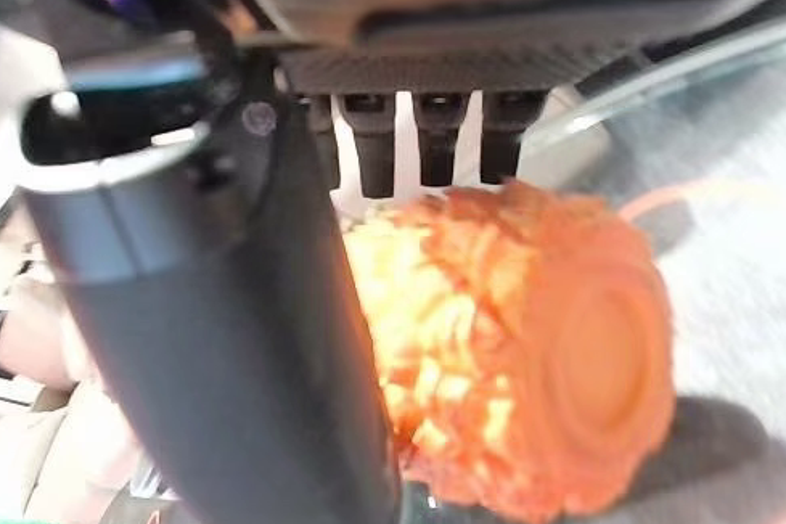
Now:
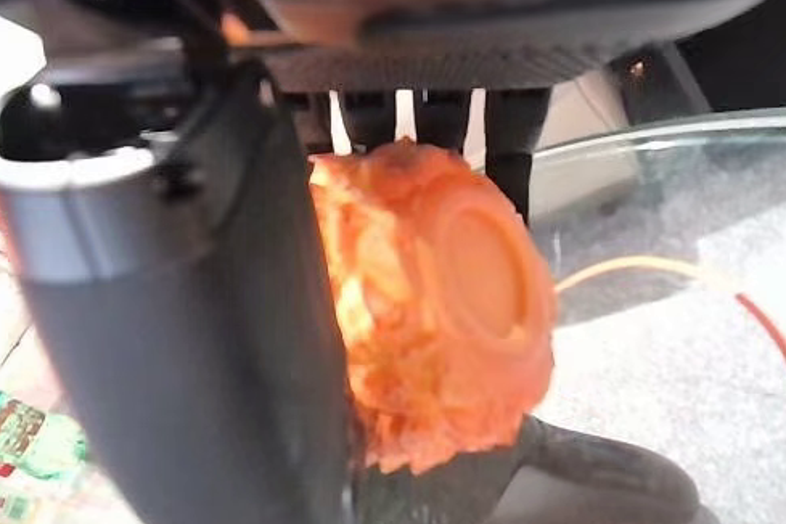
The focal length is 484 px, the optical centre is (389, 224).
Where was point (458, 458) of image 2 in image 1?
hidden
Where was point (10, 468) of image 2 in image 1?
out of view
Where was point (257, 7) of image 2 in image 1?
on the gripper
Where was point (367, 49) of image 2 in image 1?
on the gripper
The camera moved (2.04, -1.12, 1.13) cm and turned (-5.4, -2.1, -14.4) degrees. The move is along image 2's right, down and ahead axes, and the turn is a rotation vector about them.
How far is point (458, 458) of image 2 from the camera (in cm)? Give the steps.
In image 1: hidden, so can't triangulate
Depth by eye ~ 12.7 cm
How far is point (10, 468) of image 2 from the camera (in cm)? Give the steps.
In image 1: out of view, so can't triangulate
Depth by eye ~ 42.3 cm
